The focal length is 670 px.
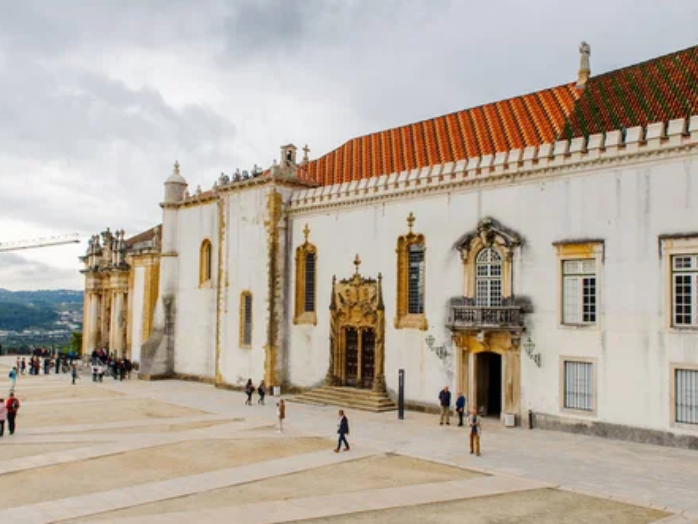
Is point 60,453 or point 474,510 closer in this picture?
point 474,510

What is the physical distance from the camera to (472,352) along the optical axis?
27.9 meters

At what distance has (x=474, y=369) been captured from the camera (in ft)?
91.1

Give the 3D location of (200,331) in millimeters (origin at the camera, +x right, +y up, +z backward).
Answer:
(-9453, -4430, -42516)

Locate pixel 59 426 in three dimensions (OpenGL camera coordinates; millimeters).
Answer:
(-11095, -6308, -25583)

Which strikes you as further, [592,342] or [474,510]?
[592,342]

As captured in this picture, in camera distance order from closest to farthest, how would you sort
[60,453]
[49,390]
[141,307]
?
[60,453] < [49,390] < [141,307]

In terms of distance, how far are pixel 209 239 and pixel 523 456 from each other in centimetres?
2753

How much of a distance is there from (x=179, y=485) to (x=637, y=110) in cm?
2205

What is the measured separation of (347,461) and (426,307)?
36.9ft

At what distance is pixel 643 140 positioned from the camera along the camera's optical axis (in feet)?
76.5

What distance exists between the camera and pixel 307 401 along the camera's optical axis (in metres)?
32.7

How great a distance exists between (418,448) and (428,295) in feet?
31.0

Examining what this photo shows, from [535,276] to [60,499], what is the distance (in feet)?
59.6

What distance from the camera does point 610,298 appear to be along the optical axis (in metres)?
23.7

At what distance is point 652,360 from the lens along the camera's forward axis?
22.4 m

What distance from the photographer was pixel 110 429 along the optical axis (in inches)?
982

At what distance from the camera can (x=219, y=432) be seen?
24622mm

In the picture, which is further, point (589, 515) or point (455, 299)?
point (455, 299)

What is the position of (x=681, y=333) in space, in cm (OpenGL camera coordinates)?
(1086, -233, -2183)

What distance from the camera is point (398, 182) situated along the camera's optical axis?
31272mm

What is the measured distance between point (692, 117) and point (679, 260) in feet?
15.4

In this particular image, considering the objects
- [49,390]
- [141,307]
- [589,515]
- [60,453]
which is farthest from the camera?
[141,307]
